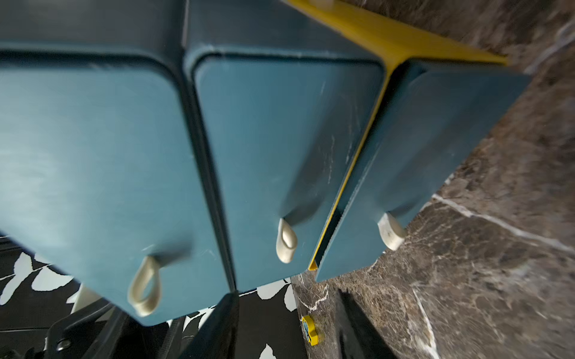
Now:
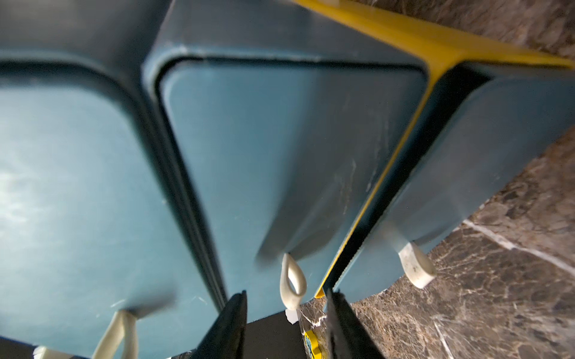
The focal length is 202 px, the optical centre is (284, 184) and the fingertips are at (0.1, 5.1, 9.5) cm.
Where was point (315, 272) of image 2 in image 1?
[307, 241]
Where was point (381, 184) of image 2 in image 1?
[358, 158]
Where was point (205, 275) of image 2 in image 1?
[216, 230]
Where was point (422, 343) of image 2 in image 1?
[403, 309]
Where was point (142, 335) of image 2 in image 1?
[163, 283]
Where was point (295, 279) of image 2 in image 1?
[289, 238]
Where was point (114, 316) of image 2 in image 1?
[144, 261]
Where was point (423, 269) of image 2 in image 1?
[395, 233]
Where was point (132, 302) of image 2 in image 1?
[159, 248]
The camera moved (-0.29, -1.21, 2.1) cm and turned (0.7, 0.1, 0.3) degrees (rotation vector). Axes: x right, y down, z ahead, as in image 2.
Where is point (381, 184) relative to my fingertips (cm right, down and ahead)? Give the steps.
Match in image 1: (358, 158)
Lens distortion: small, but non-square pixels can throw off triangulation
Depth: about 7.8 cm
Right of the camera = (x - centre x) * depth / focal length = (381 - 284) * 7.8 / 202 = 3.7 cm
Down from the camera = (y - centre y) * depth / focal length = (184 - 184) * 7.8 / 202 = 0.0 cm
Offset = (right, down, depth) - fingertips = (3.7, 0.0, 7.8) - (0.1, 5.1, 9.5) = (3.6, -5.1, -1.7) cm
Is that point where the fingertips would close? no
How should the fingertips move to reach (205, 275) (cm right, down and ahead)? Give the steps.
Match in image 1: (216, 230)
Lens distortion: small
Without the rotation = (216, 230) rotated by (-0.7, -0.1, -0.3) degrees = (216, 233)
Parallax in y = 233 - 275 = -42 px
Pixels from centre = 233 - 184 = 49 px
Depth = (focal length * move down - pixels from centre * move ahead) / parallax = (202 * (-1.21) - 49 * 2.1) / (-42) = (-244.42 - 102.9) / (-42) = -347.32 / (-42) = 8.3 cm
Right of the camera: about -3.2 cm
Down from the camera: about 3.5 cm
Offset = (right, down, depth) - fingertips = (-3.2, 3.5, 8.3) - (0.1, 5.1, 9.5) = (-3.3, -1.6, -1.2) cm
Is that point where the fingertips would close? no
